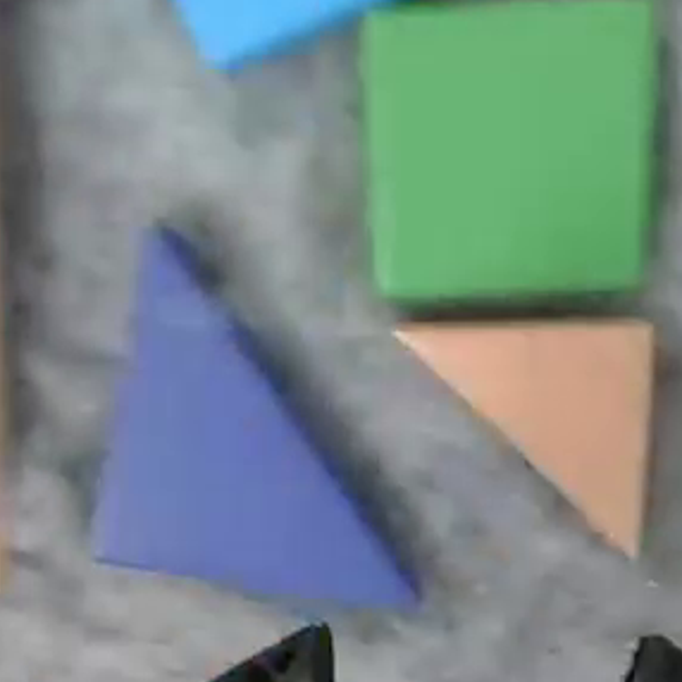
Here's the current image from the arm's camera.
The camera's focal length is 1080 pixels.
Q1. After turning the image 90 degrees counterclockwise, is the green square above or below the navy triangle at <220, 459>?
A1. above

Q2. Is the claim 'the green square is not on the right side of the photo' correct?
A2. no

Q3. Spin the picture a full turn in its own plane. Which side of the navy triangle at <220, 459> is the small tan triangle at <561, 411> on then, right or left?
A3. right

